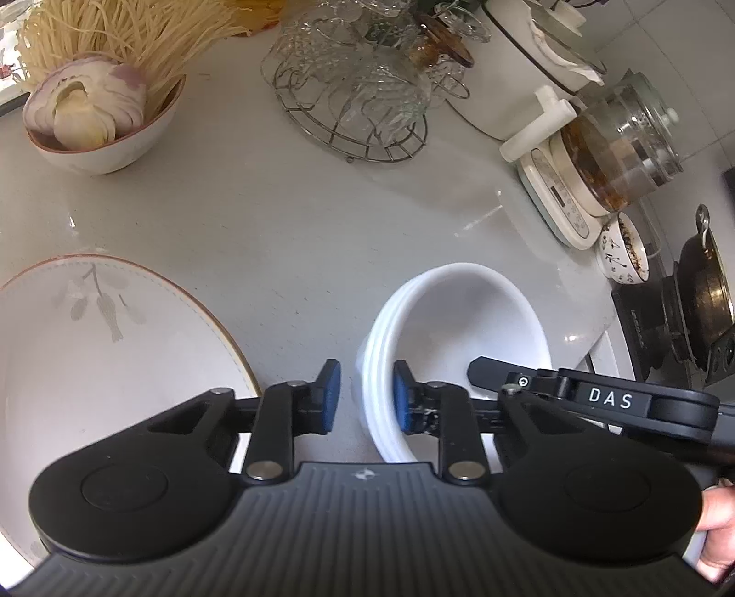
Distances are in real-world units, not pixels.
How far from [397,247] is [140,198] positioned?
0.677 ft

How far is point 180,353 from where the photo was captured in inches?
6.44

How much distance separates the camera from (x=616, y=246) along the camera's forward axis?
420mm

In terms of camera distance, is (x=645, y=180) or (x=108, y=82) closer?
(x=108, y=82)

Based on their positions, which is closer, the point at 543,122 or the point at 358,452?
the point at 358,452

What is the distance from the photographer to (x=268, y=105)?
0.271 metres

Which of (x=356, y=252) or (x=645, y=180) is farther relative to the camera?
(x=645, y=180)

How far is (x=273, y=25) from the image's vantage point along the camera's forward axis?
11.92 inches

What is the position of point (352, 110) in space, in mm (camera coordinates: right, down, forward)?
(-13, -147, 259)

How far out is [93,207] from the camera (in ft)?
0.590

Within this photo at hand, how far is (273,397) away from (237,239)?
16.0 centimetres

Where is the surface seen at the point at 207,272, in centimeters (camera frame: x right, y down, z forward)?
(-10.5, -1.1, 21.0)

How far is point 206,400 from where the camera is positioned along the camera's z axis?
87 millimetres

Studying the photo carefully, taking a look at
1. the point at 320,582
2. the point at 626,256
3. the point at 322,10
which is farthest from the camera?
the point at 626,256

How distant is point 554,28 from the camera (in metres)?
0.262

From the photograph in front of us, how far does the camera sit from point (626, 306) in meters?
0.467

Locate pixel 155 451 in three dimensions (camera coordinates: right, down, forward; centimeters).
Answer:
(-4.6, 3.5, 5.8)

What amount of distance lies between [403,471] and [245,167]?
0.247m

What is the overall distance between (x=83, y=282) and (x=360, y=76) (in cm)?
22.3

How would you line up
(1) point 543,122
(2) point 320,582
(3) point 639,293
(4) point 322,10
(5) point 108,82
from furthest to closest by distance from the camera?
(3) point 639,293
(1) point 543,122
(4) point 322,10
(5) point 108,82
(2) point 320,582

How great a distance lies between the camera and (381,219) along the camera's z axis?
0.287 meters

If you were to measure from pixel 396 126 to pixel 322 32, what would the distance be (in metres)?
0.102

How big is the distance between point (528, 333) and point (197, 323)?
0.184 metres
